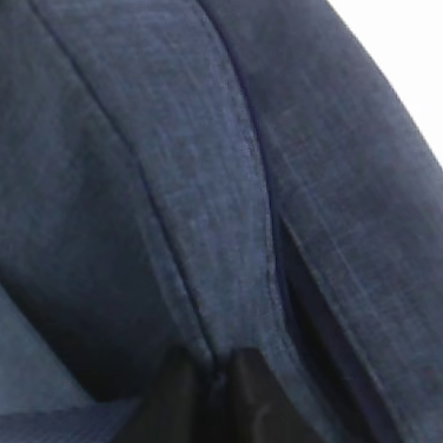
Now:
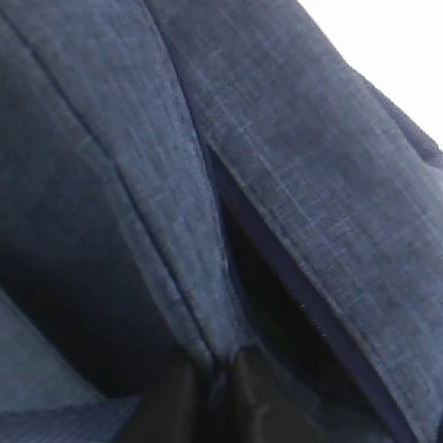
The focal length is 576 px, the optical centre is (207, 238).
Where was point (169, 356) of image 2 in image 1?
on the gripper
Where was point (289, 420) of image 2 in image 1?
on the gripper
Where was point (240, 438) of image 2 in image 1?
on the gripper
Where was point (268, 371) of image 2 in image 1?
on the gripper
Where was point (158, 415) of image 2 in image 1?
on the gripper
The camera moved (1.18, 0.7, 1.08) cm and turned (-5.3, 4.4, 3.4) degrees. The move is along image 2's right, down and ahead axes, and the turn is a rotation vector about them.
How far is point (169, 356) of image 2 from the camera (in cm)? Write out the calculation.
In image 1: it moves with the camera, so can't triangulate
Estimated depth ≈ 11.4 cm
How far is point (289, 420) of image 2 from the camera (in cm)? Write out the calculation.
In image 1: it moves with the camera, so can't triangulate
Estimated depth ≈ 8.9 cm
